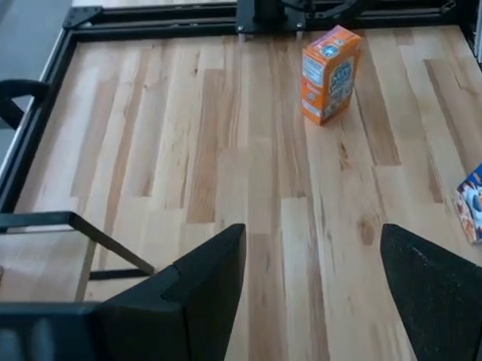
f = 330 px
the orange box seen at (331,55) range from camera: 0.406 m
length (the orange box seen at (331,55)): 0.137 m
